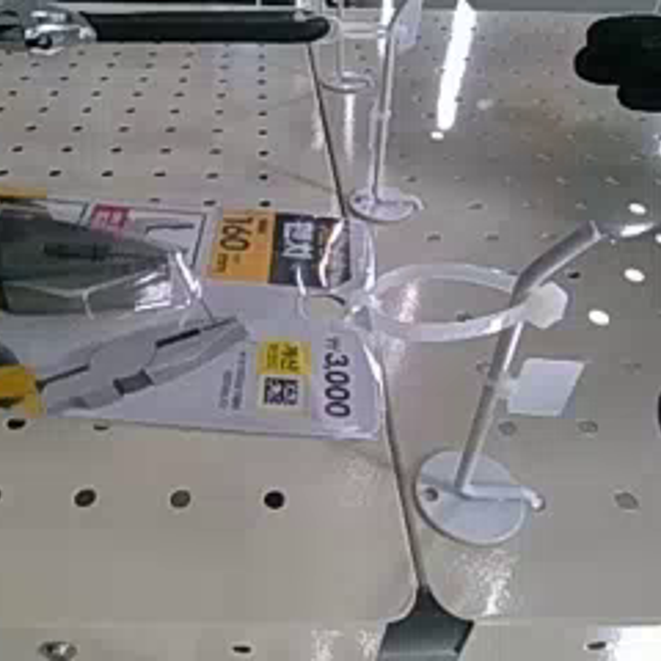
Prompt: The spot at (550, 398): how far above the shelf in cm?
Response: 6 cm

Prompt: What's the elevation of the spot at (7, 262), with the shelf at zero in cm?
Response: 8 cm

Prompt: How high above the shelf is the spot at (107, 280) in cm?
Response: 8 cm

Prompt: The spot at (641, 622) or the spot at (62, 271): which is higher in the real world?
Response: the spot at (62, 271)

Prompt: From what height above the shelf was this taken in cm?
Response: 16 cm

